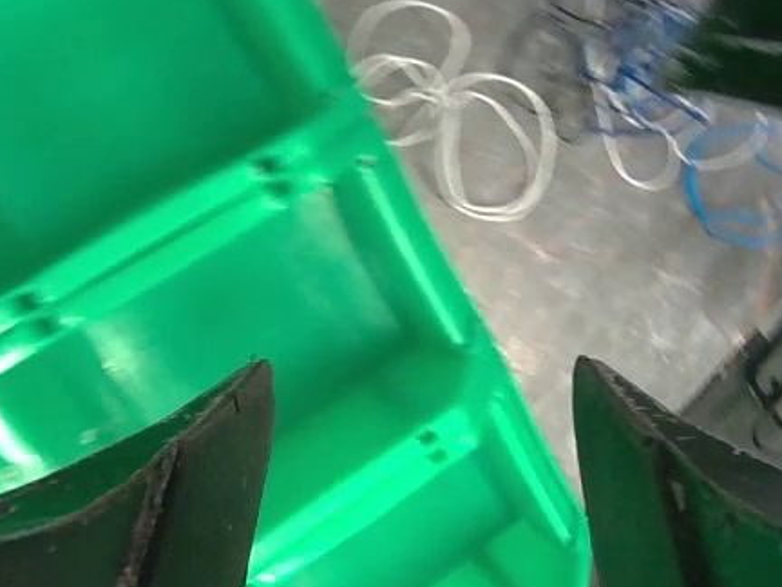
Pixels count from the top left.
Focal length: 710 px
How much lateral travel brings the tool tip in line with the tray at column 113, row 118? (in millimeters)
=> Best guess: 129mm to the left.
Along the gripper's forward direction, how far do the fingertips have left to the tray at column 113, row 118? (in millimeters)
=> Approximately 162mm.
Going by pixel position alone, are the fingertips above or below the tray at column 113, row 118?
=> The fingertips appear below the tray at column 113, row 118 in the picture.
